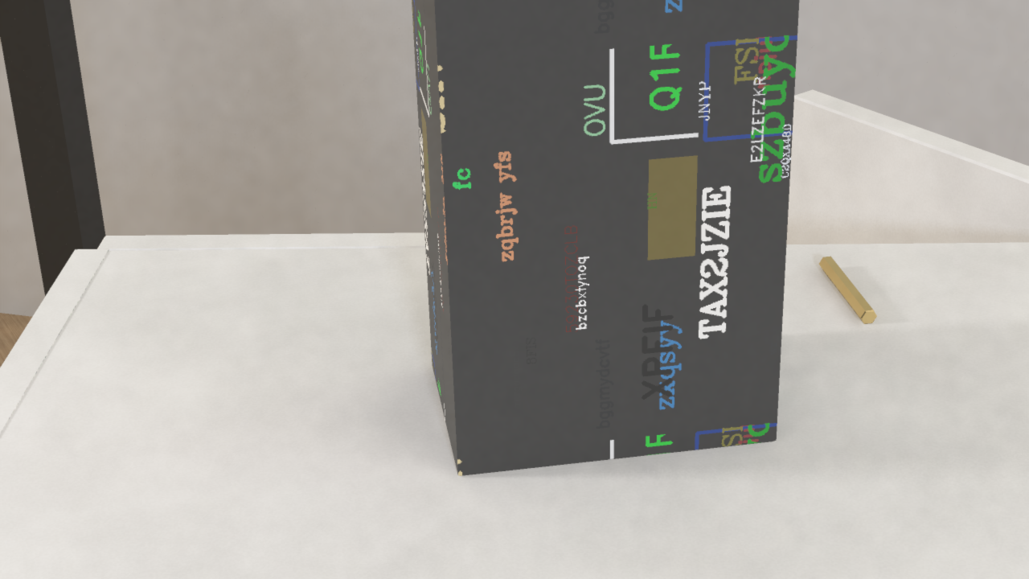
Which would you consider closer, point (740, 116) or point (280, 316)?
point (740, 116)

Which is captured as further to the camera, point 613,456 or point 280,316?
point 280,316

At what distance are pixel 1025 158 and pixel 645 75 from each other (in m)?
2.794

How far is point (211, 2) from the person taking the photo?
3.404 metres

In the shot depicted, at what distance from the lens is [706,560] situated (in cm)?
45.1

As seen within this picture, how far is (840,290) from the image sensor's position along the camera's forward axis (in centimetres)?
58.6

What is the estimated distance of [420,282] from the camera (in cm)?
60.7

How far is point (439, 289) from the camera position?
1.619ft

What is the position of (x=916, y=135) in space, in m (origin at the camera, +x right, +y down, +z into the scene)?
(0.176, -0.067, 0.724)

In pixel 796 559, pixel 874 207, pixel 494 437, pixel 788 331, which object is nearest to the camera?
pixel 796 559

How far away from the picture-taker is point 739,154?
0.458 m

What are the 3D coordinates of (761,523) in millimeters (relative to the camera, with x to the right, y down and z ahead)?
(70, 66, 465)

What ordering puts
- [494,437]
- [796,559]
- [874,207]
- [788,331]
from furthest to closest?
[874,207] > [788,331] > [494,437] > [796,559]

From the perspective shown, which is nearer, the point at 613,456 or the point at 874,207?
the point at 613,456

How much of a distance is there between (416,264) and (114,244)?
0.399ft

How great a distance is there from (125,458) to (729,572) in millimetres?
188

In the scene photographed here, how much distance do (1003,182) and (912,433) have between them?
0.713 feet

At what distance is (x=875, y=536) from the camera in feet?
1.504

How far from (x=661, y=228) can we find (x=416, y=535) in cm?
11.0

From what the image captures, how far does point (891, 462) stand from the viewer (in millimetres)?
491

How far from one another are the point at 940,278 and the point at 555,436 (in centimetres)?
18.6

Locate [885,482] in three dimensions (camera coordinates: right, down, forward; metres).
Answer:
(0.108, 0.056, 0.482)

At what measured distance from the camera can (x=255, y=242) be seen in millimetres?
643
